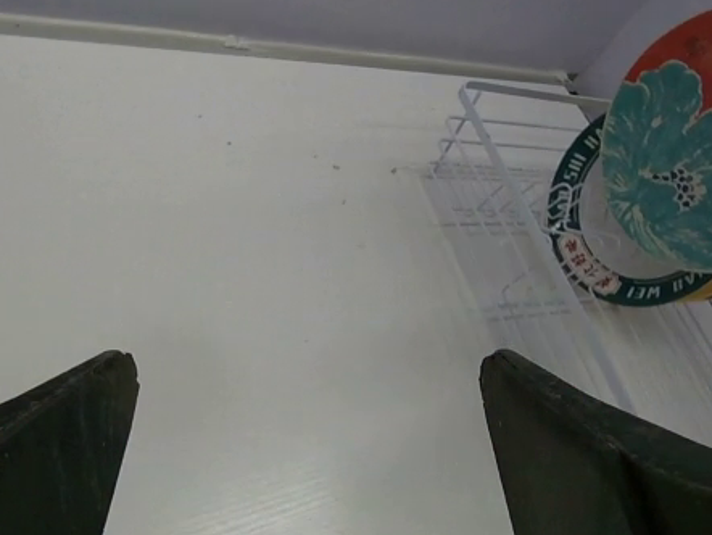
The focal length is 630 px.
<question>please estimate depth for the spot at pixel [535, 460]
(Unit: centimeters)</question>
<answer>11.3</answer>
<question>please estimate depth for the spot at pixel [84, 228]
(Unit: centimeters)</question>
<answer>45.9</answer>
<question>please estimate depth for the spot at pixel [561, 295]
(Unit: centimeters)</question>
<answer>65.0</answer>
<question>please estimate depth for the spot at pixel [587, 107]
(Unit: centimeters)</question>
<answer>94.1</answer>
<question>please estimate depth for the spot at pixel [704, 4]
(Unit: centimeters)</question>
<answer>81.7</answer>
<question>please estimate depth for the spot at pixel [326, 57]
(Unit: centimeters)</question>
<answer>73.5</answer>
